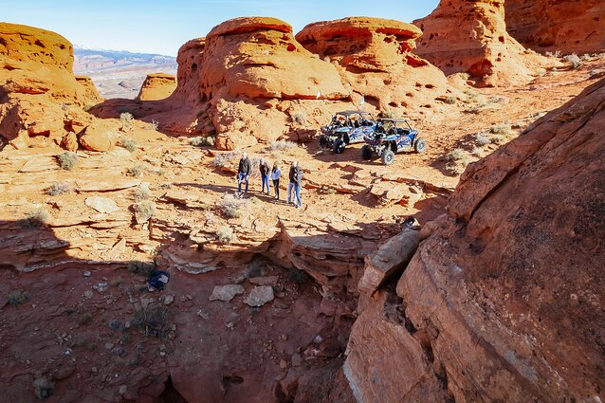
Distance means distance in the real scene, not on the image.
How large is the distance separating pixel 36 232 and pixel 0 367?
3.37 m

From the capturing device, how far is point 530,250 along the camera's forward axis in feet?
10.9

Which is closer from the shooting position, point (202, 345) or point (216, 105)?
point (202, 345)

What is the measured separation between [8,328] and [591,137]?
35.3 feet

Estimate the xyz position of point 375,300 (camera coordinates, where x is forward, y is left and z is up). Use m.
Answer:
(5.47, -1.15, -1.57)

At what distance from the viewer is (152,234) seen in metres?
9.48

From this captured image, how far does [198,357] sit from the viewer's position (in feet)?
24.2

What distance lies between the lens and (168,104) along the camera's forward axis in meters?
22.0

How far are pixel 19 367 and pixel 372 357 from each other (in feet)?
23.2

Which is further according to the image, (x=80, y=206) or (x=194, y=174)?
(x=194, y=174)

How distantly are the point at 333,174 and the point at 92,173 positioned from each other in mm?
8317

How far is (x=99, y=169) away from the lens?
11.5 m

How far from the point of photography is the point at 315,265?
8.28 m

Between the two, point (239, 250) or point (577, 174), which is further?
point (239, 250)

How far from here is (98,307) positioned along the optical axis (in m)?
8.04

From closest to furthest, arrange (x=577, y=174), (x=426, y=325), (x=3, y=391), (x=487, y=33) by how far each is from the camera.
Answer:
(x=577, y=174) → (x=426, y=325) → (x=3, y=391) → (x=487, y=33)

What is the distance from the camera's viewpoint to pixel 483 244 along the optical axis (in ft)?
13.2

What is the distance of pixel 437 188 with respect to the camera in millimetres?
9899

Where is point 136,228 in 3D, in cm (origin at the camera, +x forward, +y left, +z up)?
(953, 483, -76)

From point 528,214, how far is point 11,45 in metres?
22.3

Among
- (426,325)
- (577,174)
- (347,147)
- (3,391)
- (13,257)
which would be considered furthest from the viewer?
(347,147)

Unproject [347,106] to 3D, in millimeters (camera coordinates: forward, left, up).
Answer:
(17880, -2391, 5091)

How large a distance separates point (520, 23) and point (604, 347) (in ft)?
116
